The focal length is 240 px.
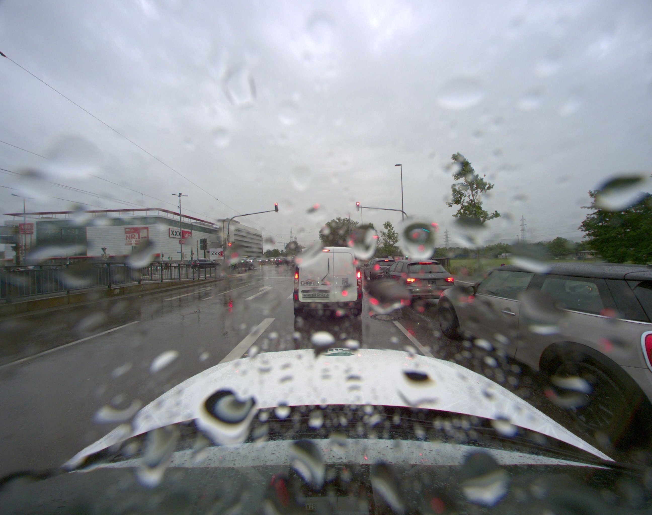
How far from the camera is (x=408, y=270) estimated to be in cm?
755

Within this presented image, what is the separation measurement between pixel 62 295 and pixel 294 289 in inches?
298

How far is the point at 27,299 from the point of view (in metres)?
6.87

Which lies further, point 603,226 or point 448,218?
point 603,226

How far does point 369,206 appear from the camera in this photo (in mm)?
23491

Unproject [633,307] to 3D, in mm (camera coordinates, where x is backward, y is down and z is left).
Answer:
(-1976, 412, -2451)

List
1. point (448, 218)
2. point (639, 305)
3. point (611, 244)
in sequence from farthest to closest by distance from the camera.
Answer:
1. point (611, 244)
2. point (448, 218)
3. point (639, 305)

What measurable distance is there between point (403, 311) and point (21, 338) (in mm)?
10461

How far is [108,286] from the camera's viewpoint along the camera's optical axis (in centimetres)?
969

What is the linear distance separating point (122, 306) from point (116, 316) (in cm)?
42

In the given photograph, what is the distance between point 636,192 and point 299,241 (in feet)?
130

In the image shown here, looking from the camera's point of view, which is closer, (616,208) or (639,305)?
(639,305)

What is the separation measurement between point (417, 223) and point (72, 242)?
28.8 metres

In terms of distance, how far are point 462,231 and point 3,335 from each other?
21.2 metres

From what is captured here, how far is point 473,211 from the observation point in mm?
16153

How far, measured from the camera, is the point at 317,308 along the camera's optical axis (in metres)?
5.79

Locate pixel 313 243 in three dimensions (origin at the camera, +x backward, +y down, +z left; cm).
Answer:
(-593, -30, 41)

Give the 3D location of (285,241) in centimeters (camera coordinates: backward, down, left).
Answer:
(-590, -36, 109)

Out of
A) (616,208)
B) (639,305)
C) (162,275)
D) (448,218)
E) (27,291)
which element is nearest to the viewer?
(639,305)

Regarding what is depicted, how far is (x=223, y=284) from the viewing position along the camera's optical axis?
2290 centimetres

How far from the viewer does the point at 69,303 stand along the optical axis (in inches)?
303

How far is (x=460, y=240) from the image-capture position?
851 inches

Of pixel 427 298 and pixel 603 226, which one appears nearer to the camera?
pixel 427 298
